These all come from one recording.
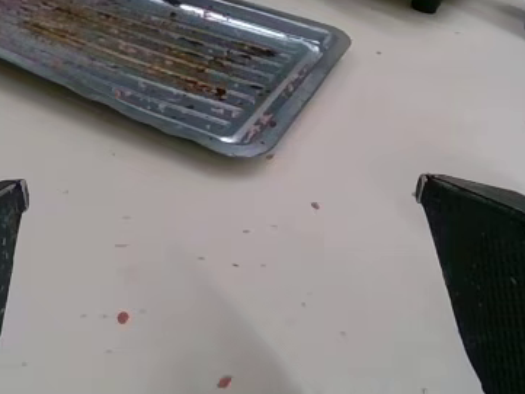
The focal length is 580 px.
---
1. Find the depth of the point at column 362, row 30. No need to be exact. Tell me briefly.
Approximately 34 cm.
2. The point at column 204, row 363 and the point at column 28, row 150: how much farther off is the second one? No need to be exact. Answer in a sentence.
The point at column 28, row 150 is 5 cm farther back.
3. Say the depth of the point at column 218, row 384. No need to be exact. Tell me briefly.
Roughly 13 cm.
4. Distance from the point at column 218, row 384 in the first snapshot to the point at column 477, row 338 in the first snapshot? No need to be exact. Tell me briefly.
Looks like 6 cm.
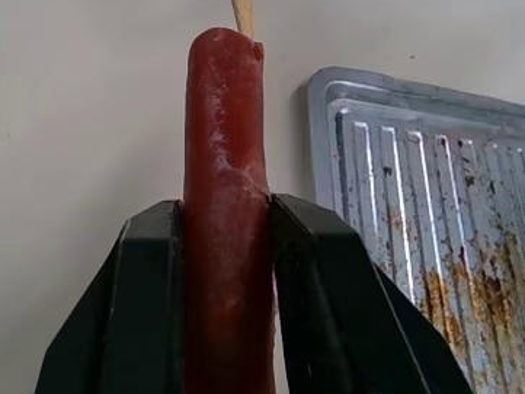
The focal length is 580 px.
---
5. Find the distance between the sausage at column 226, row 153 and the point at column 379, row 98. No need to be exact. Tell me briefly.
About 16 cm.
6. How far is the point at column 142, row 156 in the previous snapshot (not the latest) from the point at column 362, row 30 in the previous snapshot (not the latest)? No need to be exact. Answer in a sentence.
It's about 19 cm.
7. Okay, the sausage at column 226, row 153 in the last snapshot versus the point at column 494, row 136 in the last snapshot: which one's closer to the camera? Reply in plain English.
Going with the sausage at column 226, row 153 in the last snapshot.
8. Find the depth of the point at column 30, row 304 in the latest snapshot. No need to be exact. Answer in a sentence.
I'd estimate 18 cm.
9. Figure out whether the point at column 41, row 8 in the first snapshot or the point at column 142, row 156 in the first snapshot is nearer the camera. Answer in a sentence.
The point at column 142, row 156 in the first snapshot is closest.
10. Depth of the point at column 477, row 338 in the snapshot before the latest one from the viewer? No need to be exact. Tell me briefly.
Maybe 9 cm.
